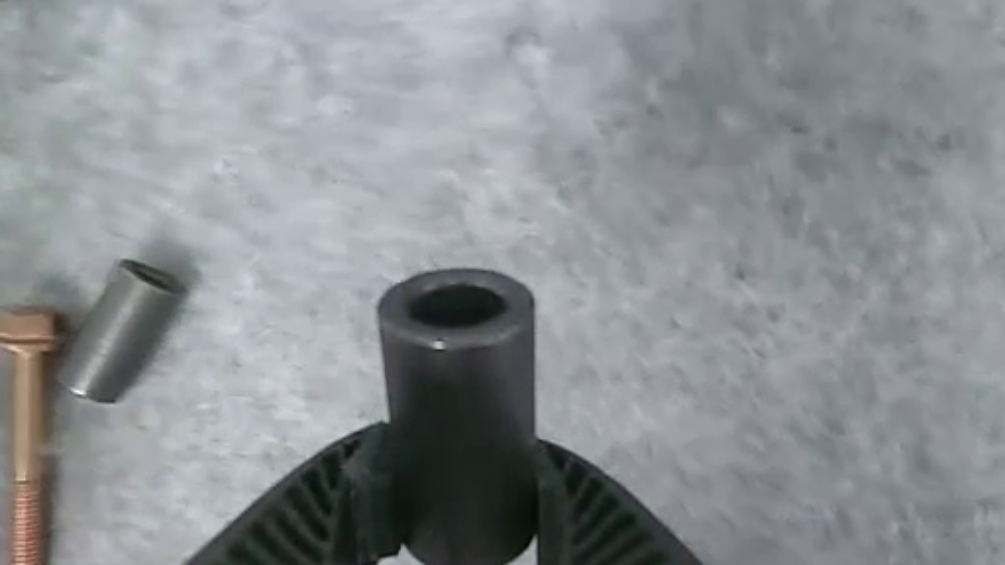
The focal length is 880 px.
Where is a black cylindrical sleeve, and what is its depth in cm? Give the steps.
Position in the image: (454, 401)
Endpoints: (389, 421), (534, 418)
Span in pixels = √((534 − 389)² + (421 − 418)²) = 145 px
Physical span ≈ 1.9 cm
Depth = focal length × physical span ÷ span in pixels = 880 × 1.9 ÷ 145 = 11.5 cm
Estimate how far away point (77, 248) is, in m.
0.239
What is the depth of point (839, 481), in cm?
22.1
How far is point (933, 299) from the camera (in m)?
0.217
